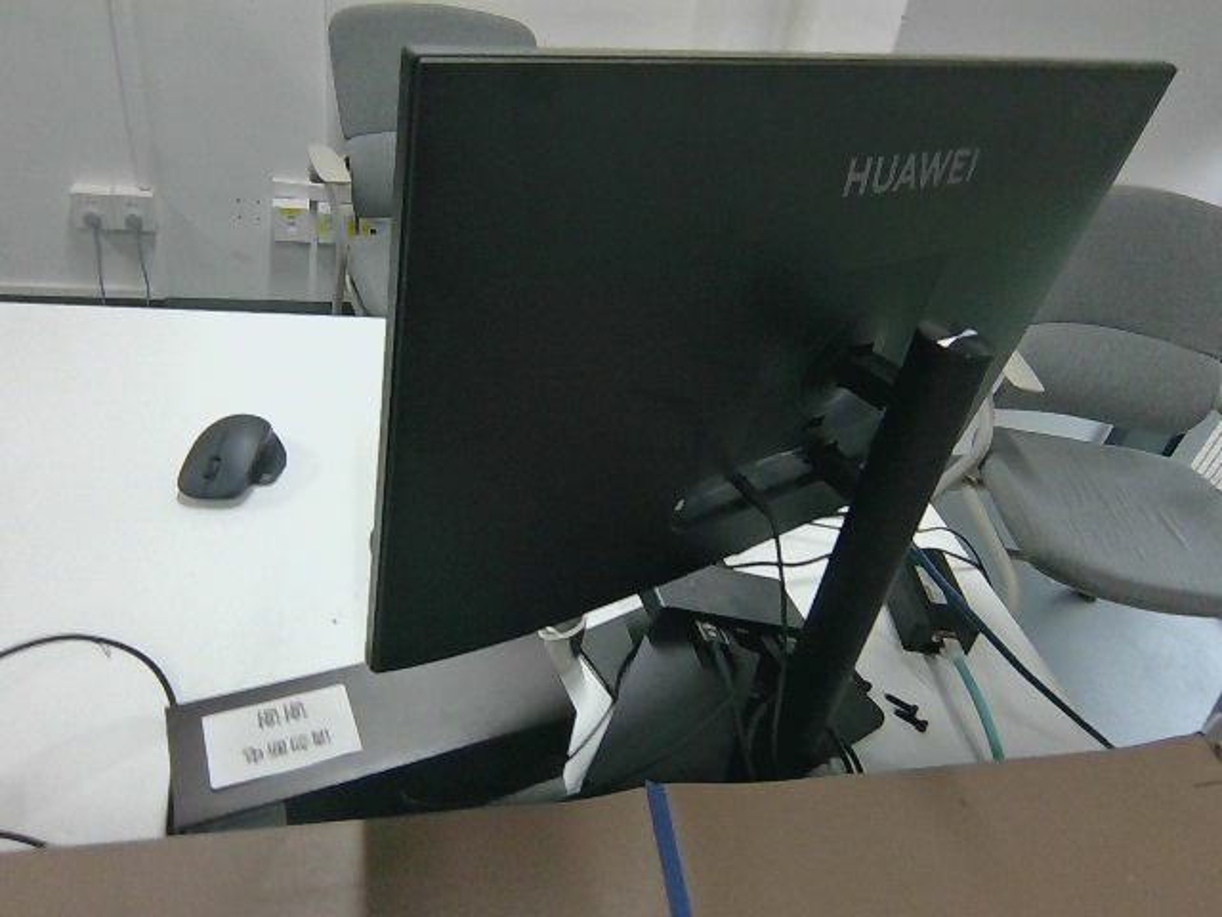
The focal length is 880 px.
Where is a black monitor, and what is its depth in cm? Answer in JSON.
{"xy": [659, 249], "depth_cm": 37.2}
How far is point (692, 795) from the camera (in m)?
0.472
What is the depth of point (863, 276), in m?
0.467
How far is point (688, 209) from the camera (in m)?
0.367
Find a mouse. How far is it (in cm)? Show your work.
Pixel: (239, 453)
Opposite edges: (178, 477), (277, 438)
Size in the image = √((277 − 178)² + (477 − 438)²) = 106 px
True size ≈ 8.8 cm
Distance from the camera = focal length × true size ÷ size in the image = 880 × 8.8 ÷ 106 = 73.1 cm
